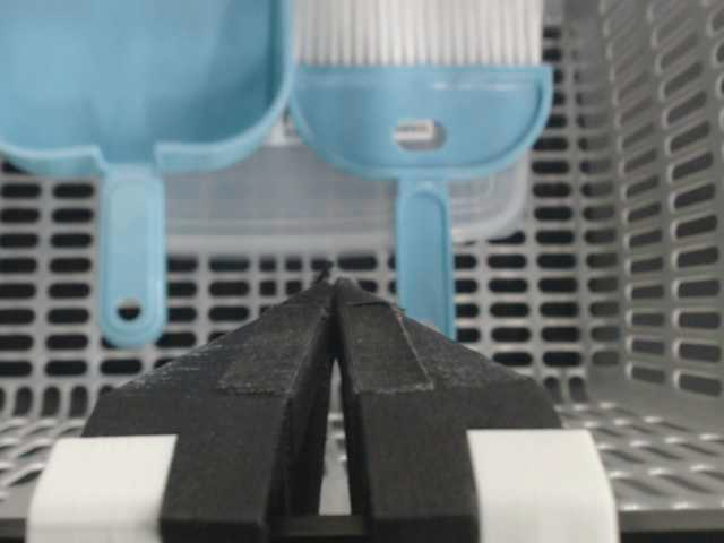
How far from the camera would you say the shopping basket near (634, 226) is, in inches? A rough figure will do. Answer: around 16 in
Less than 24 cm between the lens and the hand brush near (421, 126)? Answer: no
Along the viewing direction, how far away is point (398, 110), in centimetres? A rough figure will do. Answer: around 34 cm
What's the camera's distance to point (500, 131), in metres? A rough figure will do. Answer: around 0.34 m
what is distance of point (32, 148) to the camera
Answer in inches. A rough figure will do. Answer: around 13 in
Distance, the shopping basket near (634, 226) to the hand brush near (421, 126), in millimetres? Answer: around 143 mm
